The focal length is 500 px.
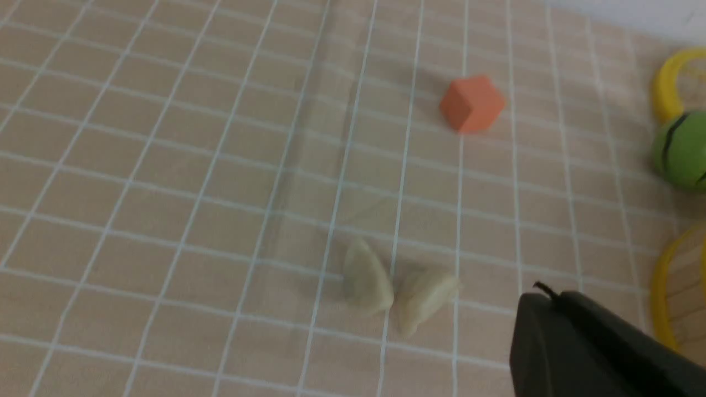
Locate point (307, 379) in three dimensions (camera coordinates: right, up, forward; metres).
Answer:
(-0.028, -0.111, 0.306)

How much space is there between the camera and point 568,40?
53.8 centimetres

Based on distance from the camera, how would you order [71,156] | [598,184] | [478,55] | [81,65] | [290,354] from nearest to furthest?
[290,354], [71,156], [81,65], [598,184], [478,55]

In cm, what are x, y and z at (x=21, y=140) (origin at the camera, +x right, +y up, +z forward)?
(-23.3, 4.0, 35.5)

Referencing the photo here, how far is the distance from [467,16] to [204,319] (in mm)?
404

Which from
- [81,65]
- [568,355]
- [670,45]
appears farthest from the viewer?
[670,45]

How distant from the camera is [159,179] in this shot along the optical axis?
36.0 centimetres

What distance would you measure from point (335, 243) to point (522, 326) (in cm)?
25.3

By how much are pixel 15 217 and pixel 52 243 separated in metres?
0.032

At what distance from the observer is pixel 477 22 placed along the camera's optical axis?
0.527m

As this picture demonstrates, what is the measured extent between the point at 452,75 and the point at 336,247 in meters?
0.221

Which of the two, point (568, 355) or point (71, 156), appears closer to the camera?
point (568, 355)

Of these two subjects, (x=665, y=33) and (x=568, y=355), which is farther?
(x=665, y=33)

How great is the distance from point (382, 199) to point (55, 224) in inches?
8.80

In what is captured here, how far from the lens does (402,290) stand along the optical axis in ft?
1.138

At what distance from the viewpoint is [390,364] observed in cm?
31.9

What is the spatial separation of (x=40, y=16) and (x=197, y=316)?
11.67 inches

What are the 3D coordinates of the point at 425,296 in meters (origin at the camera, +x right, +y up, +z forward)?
(0.050, -0.068, 0.347)

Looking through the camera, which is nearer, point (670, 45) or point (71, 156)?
point (71, 156)

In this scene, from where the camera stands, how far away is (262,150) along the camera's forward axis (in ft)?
1.274

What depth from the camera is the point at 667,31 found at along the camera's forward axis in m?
0.581

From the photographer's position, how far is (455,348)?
33.2 cm

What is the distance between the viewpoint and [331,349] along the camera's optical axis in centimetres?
31.8
